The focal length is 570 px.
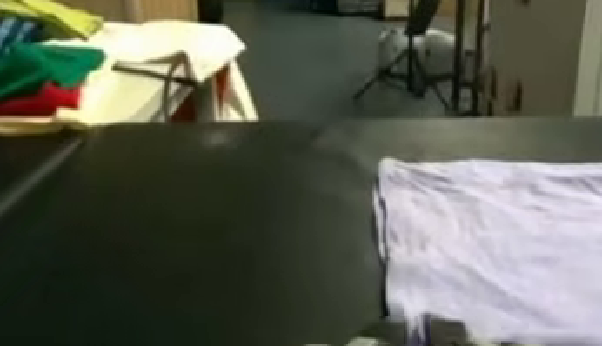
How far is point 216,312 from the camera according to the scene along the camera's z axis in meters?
0.308

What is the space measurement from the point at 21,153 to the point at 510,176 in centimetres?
41.3

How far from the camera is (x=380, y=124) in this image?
556 millimetres

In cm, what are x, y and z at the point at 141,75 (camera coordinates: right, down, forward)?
(-20.0, -12.4, 78.2)

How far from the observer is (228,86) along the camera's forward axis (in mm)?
1171

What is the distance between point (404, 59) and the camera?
3781 millimetres

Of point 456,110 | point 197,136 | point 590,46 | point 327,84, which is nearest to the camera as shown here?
point 197,136

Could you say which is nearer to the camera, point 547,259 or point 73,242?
point 547,259

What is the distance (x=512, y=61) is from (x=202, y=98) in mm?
980

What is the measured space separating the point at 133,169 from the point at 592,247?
0.356 m

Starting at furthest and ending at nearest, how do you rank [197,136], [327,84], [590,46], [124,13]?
1. [327,84]
2. [124,13]
3. [590,46]
4. [197,136]

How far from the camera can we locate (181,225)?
0.398 meters

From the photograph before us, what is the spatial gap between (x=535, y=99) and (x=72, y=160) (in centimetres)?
129.3

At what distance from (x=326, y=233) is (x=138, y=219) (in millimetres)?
130

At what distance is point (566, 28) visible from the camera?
1267mm

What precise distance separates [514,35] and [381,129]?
125.5 centimetres

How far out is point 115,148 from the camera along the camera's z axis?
53.5cm

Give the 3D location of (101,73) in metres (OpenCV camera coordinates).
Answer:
(-0.243, -0.123, 0.765)

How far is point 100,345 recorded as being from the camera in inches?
11.48

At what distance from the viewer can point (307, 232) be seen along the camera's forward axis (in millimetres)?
379

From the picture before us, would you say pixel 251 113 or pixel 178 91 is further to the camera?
pixel 251 113

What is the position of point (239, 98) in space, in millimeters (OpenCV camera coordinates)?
(-117, -148, 1182)

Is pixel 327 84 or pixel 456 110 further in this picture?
pixel 327 84
